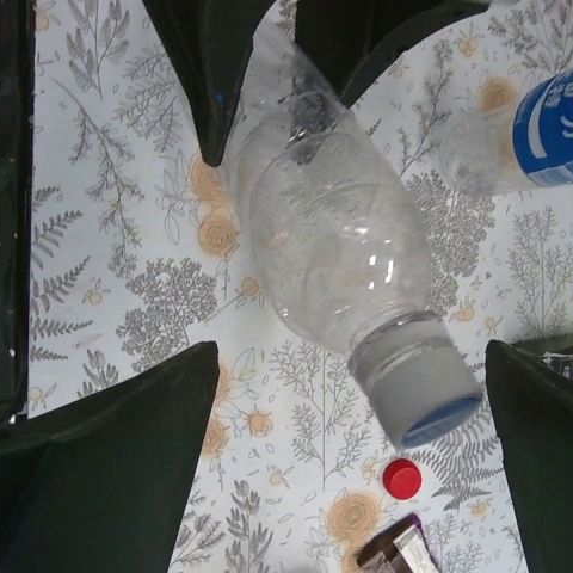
The red cap appears at a camera distance of 39 centimetres.
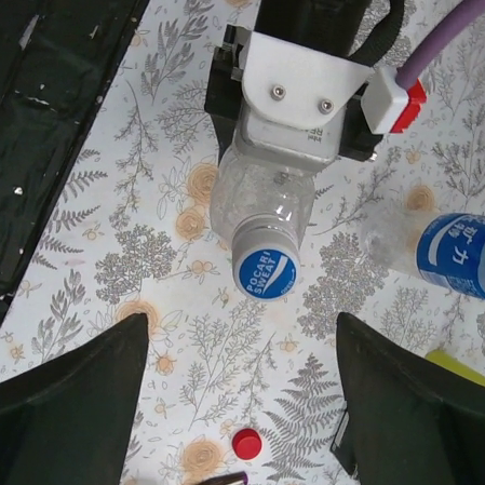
The red cap near (247, 443) appears at a camera distance of 46 centimetres.
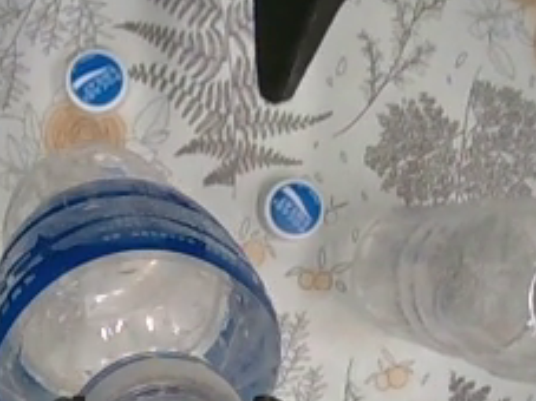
The blue bottle cap near (95, 76) appears at a camera distance of 43 centimetres.
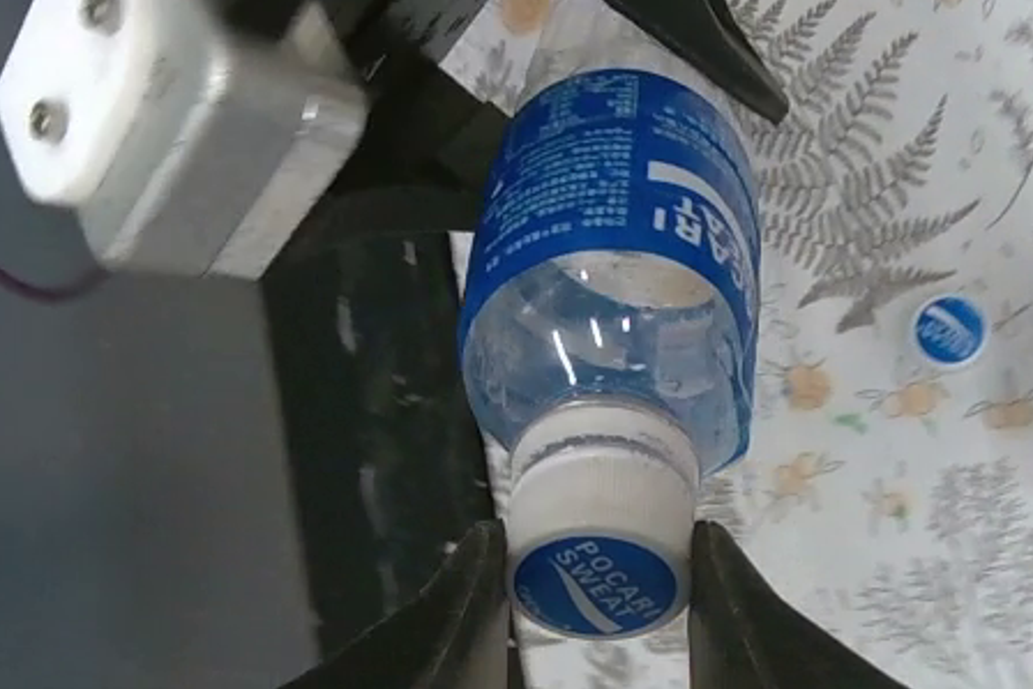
The blue bottle cap near (948, 326) appears at a camera distance of 33 centimetres.
